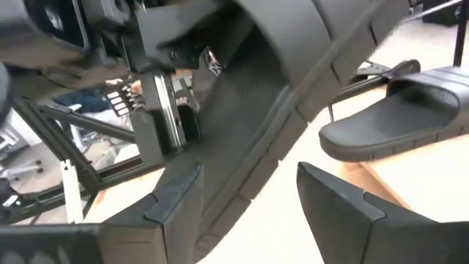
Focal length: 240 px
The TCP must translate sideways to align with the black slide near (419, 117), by 0.233 m right.
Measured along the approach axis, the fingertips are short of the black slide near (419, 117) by 0.199 m.
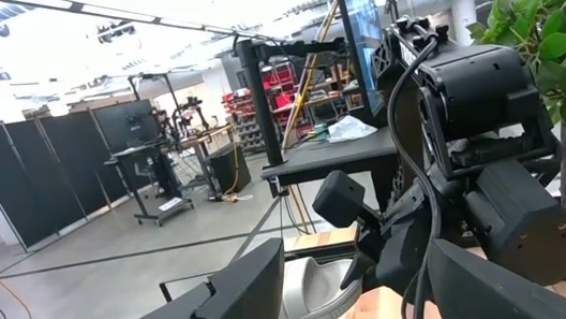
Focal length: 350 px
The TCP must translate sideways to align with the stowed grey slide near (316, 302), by 0.020 m left.
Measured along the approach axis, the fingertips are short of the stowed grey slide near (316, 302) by 0.204 m.
